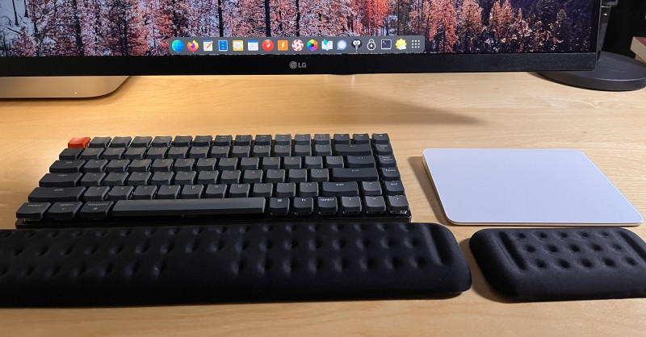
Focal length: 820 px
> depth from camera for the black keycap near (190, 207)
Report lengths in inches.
approx. 24.6 in
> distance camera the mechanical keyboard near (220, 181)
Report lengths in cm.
approx. 65.7 cm
